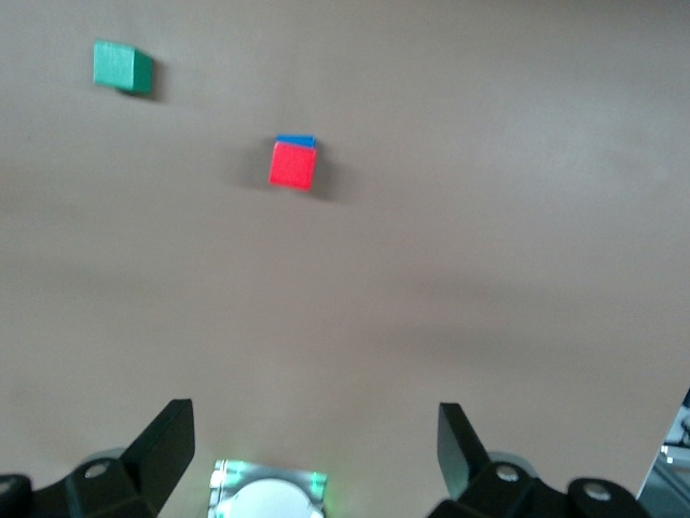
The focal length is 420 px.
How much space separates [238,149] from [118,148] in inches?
6.59

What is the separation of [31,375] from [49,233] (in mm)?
238

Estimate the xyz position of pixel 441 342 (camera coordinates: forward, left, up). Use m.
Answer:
(0.671, -0.151, -0.132)

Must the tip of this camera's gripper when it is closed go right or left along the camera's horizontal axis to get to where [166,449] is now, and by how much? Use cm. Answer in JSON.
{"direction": "left", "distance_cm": 4.5}

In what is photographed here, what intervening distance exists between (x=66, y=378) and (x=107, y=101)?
0.434m

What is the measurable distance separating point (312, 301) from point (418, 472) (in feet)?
1.215

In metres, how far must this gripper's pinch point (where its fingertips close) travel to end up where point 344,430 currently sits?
0.588

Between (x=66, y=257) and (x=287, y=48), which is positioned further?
(x=66, y=257)

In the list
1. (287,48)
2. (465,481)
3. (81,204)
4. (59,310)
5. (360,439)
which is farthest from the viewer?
(360,439)

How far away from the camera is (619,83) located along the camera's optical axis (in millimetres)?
581

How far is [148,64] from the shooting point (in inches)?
21.21

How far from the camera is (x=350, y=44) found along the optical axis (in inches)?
21.85

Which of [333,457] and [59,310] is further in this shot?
[333,457]

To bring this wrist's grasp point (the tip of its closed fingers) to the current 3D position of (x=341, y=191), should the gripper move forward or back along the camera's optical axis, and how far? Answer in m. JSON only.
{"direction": "forward", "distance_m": 0.440}

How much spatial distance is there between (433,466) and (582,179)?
53.5 centimetres

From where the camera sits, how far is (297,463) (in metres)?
0.719

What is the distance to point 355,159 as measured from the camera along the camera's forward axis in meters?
0.594

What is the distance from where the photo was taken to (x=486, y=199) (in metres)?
0.615

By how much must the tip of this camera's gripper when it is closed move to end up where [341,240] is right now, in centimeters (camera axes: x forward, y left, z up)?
(45.9, -0.1, 9.0)

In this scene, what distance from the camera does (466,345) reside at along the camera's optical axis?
67.5 centimetres

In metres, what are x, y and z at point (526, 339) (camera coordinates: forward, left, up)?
(0.676, -0.291, -0.128)

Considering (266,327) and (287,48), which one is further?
(266,327)

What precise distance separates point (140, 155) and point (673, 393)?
94.0 centimetres

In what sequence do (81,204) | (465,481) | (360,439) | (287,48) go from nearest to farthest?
(465,481)
(287,48)
(81,204)
(360,439)

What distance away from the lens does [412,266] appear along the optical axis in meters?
0.637

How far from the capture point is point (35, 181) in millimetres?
583

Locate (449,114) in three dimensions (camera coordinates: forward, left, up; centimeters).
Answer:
(58.3, -14.2, 20.4)
